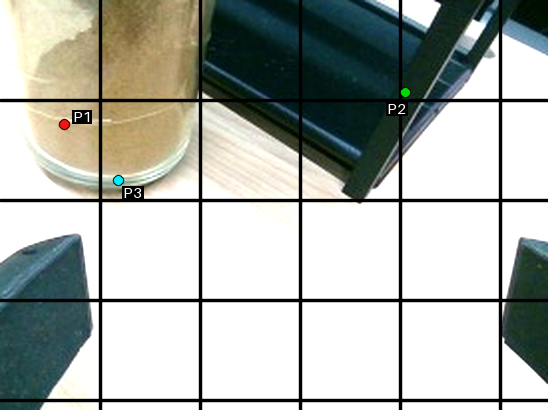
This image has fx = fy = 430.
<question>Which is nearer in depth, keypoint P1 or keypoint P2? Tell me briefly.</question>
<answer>Closer: keypoint P1</answer>
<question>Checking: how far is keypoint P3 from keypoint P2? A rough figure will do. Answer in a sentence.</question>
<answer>It comes to 74 mm.</answer>
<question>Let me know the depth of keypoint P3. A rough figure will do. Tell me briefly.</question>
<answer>Close to 102 mm.</answer>
